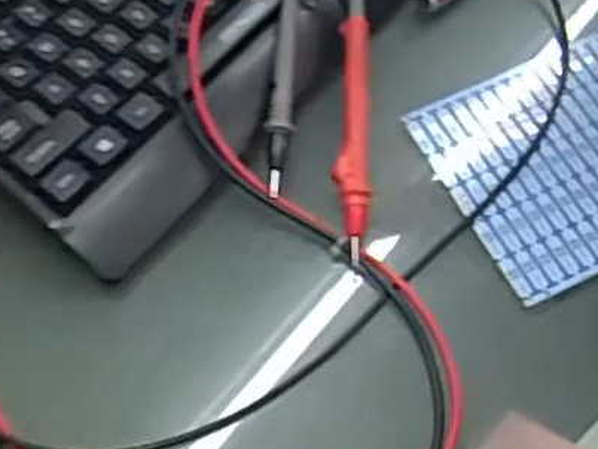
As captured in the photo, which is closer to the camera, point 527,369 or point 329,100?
point 527,369

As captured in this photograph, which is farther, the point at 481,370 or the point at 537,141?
the point at 537,141

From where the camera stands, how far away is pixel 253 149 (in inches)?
18.21

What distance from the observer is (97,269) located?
0.43 m

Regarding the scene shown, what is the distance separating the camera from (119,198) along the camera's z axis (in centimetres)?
44.1

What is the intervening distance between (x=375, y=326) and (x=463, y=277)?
48 millimetres

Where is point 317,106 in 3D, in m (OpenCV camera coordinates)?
(0.009, -0.060, 0.486)

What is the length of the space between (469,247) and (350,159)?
68 mm

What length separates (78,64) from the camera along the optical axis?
1.508ft

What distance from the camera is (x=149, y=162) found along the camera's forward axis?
1.470ft

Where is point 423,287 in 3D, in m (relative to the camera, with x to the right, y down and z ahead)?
(0.056, 0.029, 0.436)

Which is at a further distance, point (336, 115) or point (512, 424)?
point (336, 115)

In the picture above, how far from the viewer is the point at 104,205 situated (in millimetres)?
438

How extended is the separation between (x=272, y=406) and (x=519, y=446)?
0.348 ft

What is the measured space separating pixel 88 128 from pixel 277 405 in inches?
6.04

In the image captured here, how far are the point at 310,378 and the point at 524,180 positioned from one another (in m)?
0.14

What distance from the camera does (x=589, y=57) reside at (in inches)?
19.36

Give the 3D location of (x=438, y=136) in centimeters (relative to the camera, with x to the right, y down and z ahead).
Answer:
(6.8, -4.3, 46.8)

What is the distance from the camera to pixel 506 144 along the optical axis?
465 millimetres

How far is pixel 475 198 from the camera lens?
45.6cm

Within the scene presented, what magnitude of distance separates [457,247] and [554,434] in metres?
0.09
